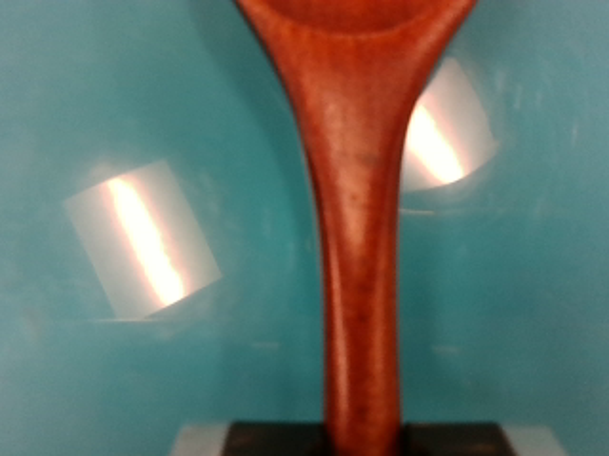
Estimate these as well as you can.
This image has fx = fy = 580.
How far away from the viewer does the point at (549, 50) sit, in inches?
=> 4.0 in
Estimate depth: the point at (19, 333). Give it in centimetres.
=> 9.6 cm
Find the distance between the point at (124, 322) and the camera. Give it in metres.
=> 0.096 m
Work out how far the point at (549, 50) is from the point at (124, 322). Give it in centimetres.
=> 8.5 cm
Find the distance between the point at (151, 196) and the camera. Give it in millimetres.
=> 98 mm
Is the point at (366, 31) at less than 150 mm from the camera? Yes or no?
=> Yes
